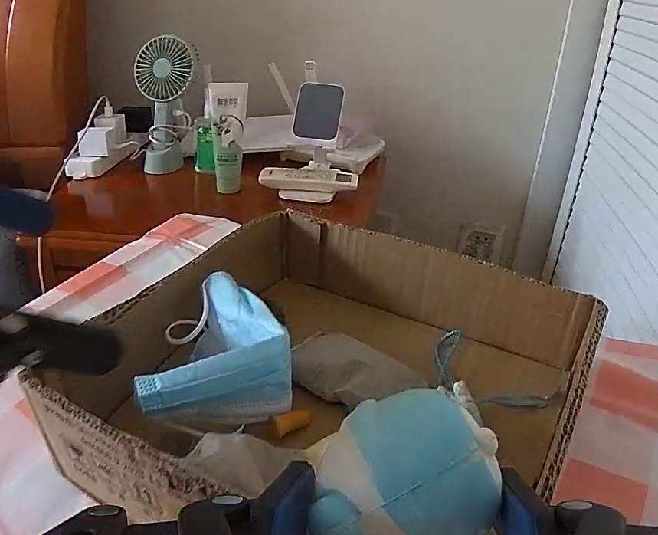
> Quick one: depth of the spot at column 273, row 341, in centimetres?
Its depth is about 29.9 centimetres.
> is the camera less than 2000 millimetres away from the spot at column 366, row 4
Yes
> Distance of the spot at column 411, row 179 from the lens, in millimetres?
Looks like 1057 millimetres.
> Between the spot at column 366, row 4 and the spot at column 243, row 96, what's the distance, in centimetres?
The distance is about 32.7 centimetres.
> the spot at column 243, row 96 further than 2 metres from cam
No
